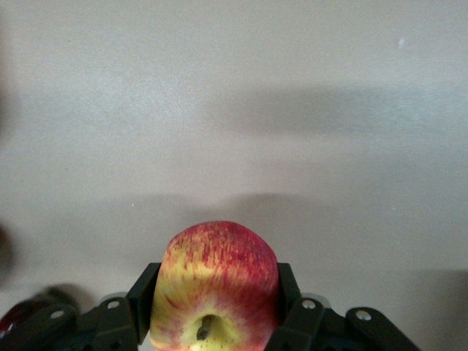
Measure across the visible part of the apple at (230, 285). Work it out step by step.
Actual size: about 5.7 cm
Opposite edges: (156, 285), (278, 285)
Size in pixels = 278 - 156 = 122 px
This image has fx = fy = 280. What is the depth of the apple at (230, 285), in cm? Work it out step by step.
Distance = focal length * actual size / size in pixels = 280 * 5.7 / 122 = 13.1 cm
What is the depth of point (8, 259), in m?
0.24
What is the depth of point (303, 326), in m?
0.10
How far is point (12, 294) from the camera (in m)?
0.25
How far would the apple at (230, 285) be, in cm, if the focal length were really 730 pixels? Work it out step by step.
Distance = focal length * actual size / size in pixels = 730 * 5.7 / 122 = 34.1 cm
